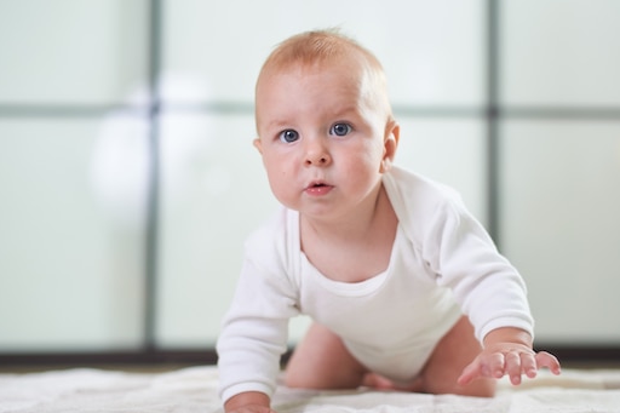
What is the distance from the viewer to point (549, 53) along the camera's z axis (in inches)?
96.6

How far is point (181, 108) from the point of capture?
7.99ft

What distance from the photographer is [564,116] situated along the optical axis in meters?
2.45

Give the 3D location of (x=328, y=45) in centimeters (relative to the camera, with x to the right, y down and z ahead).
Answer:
(3, -25, 113)

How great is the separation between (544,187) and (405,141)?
49cm

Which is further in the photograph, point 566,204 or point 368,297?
point 566,204

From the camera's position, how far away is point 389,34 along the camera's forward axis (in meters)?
2.44

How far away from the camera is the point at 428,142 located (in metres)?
2.43

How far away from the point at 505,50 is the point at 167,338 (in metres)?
1.47

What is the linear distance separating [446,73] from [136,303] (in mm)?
1276

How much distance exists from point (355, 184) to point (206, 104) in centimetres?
143

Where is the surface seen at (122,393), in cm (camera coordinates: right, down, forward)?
(-35, 35, 138)

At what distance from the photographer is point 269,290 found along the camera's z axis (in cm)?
125

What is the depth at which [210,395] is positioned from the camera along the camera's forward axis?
4.40ft

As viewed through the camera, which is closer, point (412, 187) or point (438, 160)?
point (412, 187)

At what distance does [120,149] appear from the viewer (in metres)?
2.44

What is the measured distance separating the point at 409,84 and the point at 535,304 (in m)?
0.84

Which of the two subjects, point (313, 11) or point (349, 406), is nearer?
point (349, 406)

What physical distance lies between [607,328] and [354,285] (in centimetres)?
154

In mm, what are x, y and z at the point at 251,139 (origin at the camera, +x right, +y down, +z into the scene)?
(-192, -218, 2408)

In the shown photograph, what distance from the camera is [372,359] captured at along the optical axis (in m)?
1.41
